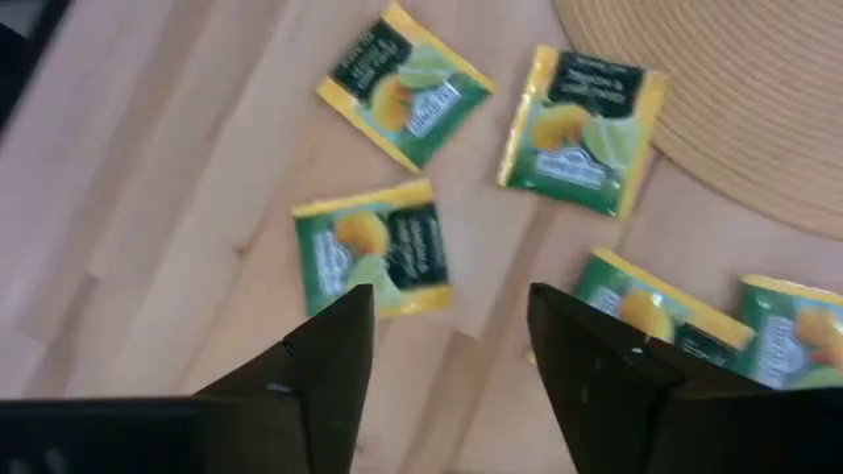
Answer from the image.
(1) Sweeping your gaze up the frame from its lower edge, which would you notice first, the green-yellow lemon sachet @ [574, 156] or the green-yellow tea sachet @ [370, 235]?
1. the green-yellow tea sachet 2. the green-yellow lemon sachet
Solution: 1.
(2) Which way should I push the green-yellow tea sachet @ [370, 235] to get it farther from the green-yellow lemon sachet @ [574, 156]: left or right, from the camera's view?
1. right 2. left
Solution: 2.
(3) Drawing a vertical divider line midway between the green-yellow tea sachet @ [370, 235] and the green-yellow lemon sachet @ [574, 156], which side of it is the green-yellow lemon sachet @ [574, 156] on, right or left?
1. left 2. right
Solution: 2.
